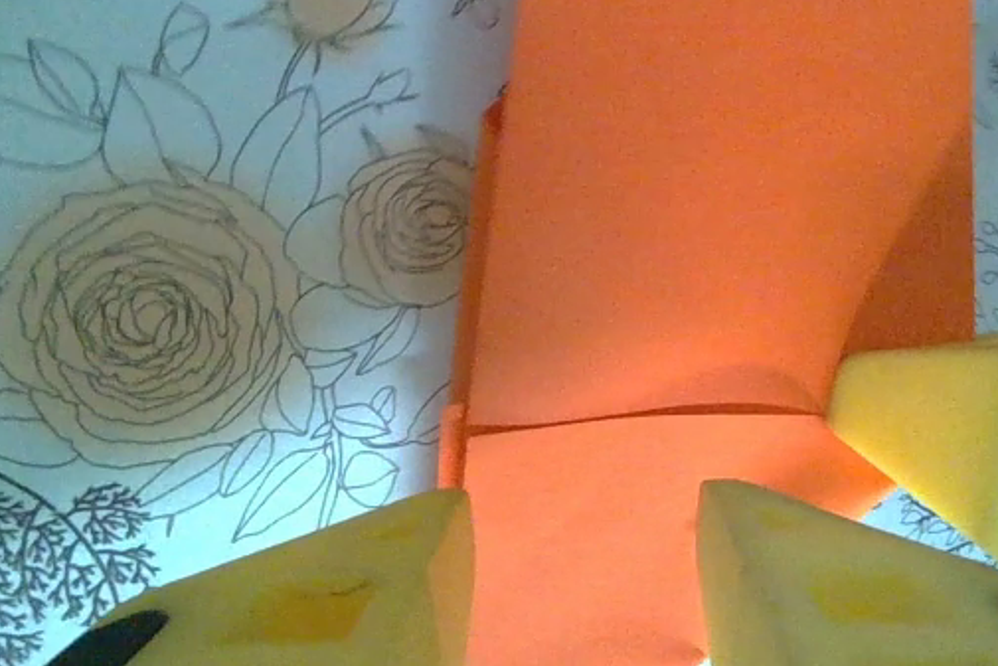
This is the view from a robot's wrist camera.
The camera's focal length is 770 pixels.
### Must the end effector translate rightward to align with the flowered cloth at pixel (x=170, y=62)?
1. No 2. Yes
1.

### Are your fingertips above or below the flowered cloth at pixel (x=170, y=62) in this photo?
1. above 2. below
2.

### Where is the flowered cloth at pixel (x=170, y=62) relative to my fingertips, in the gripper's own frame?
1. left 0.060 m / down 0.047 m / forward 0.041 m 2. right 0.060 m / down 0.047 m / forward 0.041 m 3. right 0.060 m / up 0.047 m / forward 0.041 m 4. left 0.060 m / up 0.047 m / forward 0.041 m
4.

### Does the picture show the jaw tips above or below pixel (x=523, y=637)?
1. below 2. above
2.

